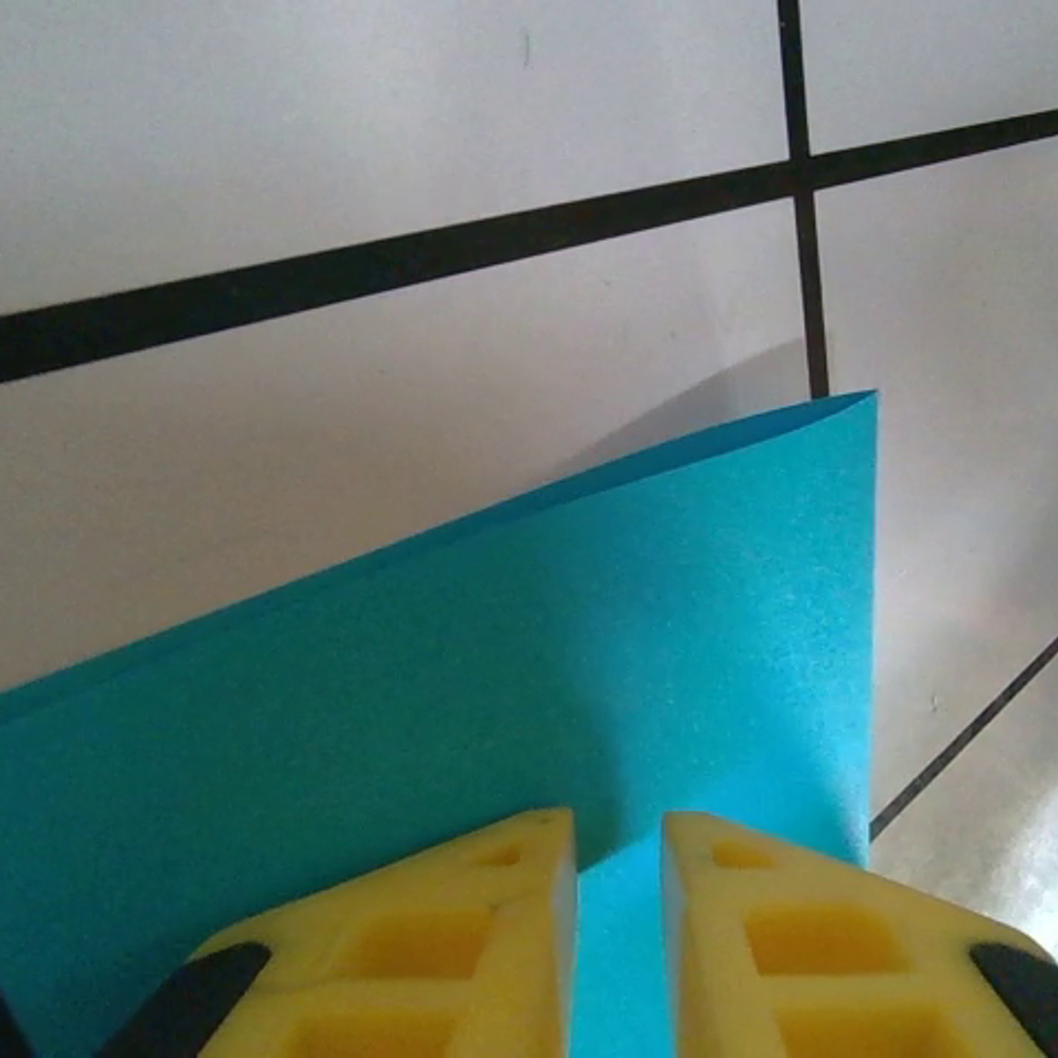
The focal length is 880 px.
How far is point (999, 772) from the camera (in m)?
0.17
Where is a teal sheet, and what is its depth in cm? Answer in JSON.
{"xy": [627, 644], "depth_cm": 9.2}
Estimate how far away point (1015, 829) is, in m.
0.18
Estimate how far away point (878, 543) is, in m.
0.13
